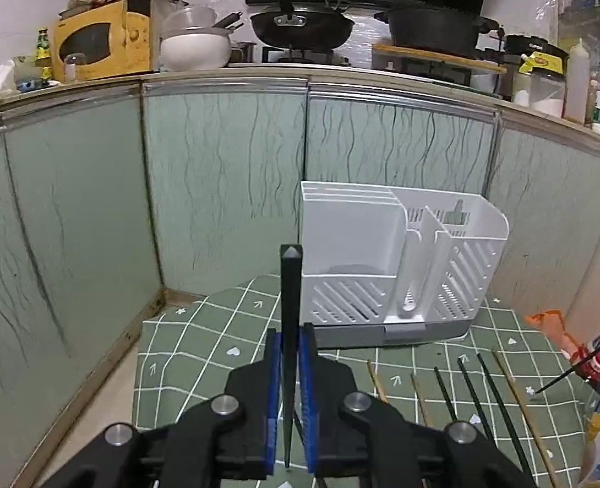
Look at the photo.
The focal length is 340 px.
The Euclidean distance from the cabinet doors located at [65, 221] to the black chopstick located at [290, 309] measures 709 mm.
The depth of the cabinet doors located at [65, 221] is 604 mm.
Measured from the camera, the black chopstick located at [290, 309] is 110 mm away.
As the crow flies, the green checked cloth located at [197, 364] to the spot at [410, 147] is 639 mm.
